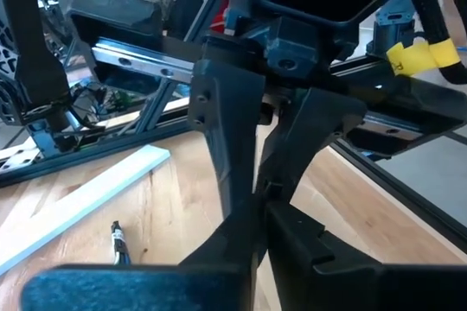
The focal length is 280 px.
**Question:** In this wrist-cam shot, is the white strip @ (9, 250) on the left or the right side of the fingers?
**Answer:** left

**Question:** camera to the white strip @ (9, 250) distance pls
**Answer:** 284 millimeters

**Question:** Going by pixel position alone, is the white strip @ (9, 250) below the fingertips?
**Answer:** yes

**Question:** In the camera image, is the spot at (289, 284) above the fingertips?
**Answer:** no

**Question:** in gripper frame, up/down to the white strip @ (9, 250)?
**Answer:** 130 millimeters down

